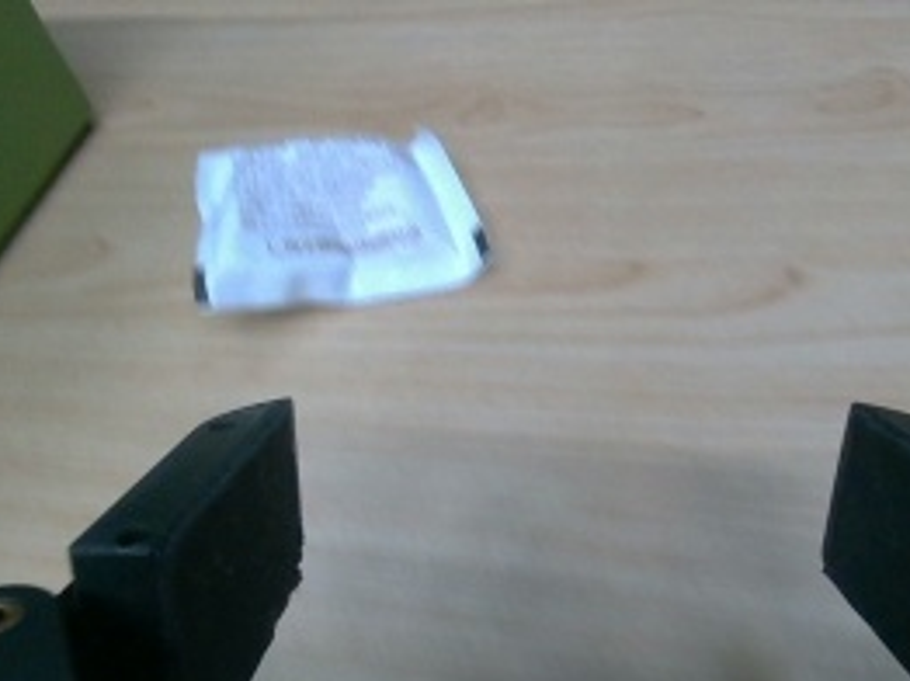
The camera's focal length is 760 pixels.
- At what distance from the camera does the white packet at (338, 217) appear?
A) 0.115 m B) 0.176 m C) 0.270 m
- B
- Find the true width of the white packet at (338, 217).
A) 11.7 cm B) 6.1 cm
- B
